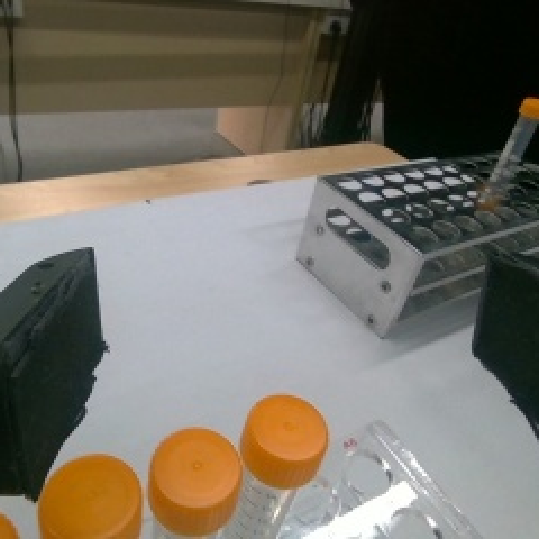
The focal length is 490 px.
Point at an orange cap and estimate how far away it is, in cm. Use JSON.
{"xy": [196, 463], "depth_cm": 10.9}
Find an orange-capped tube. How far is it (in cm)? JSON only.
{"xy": [286, 427], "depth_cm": 12.0}
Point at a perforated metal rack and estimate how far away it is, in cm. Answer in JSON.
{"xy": [398, 241], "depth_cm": 30.4}
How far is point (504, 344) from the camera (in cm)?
9.6
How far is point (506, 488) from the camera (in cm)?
25.3
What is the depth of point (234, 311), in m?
0.337
